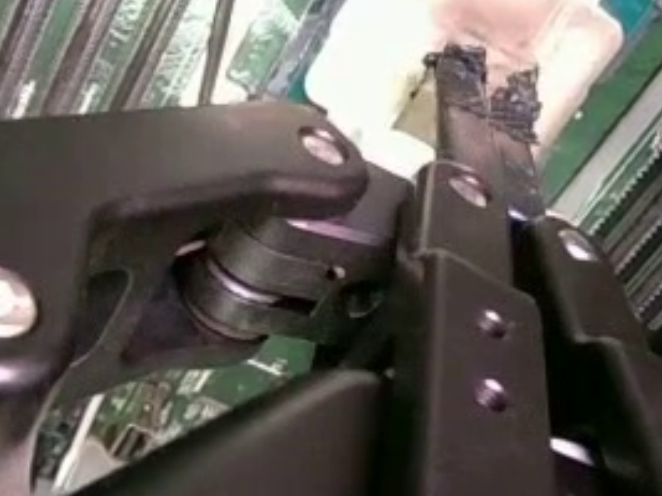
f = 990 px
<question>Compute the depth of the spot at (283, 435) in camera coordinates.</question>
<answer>about 0.078 m</answer>
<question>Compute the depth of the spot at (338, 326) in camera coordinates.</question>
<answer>about 0.117 m</answer>
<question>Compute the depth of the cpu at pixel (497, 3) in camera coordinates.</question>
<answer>about 0.155 m</answer>
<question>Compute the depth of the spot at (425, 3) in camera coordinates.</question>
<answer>about 0.156 m</answer>
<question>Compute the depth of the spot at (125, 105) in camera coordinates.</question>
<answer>about 0.176 m</answer>
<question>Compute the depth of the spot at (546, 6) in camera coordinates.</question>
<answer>about 0.155 m</answer>
